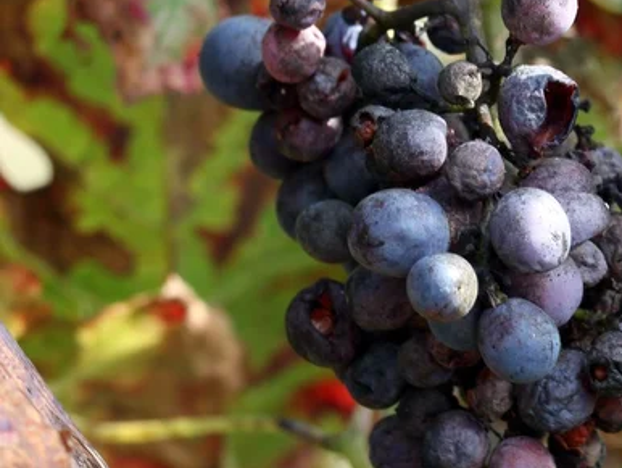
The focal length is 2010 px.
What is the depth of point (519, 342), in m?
0.329
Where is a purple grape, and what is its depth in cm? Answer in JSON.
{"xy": [397, 231], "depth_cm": 32.9}
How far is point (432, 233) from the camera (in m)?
0.332
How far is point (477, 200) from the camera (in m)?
0.340
